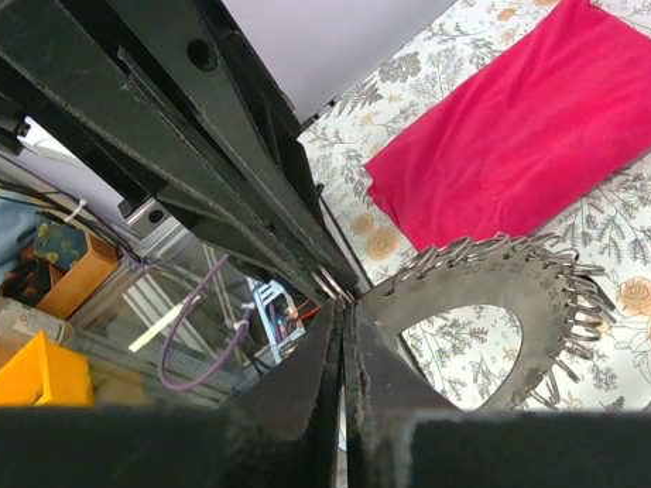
Tell which is farther away: point (2,302) or point (136,105).
Point (2,302).
does point (499,24) sit closer to the lens than point (7,368) does
Yes.
what depth is point (16,251) at
94.5 centimeters.
How far back from the lens is point (2,88)?
16.0 centimeters.
How far do you reckon point (7,368) is from point (2,302)?
9.4 centimeters.
How far do you reckon point (16,251) is from point (499,24)?
83.2 centimeters.
the depth at point (273,236)?
16.2 centimeters.
